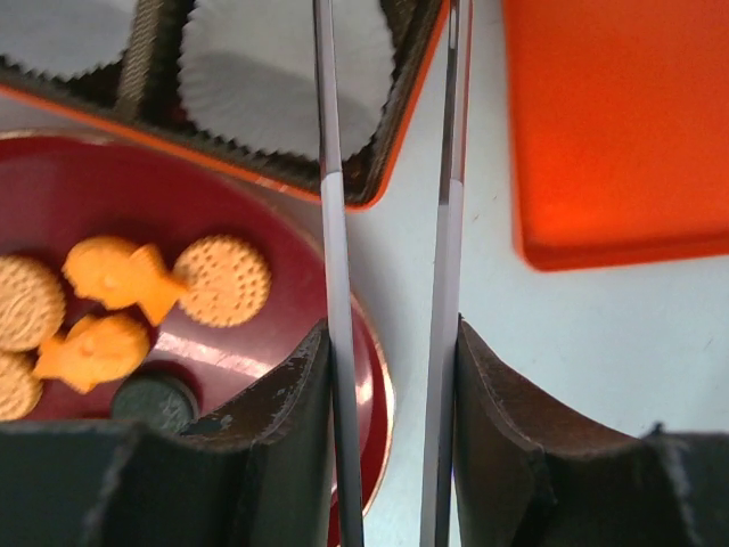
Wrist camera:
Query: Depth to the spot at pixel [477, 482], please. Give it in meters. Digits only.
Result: 0.091
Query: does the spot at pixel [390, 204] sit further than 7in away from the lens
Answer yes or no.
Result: Yes
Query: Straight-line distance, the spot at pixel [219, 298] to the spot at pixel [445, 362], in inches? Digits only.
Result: 6.7
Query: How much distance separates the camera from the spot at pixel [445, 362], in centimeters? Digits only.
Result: 11.8
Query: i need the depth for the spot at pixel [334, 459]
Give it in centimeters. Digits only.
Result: 12.0
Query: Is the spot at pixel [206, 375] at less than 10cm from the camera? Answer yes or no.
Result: No
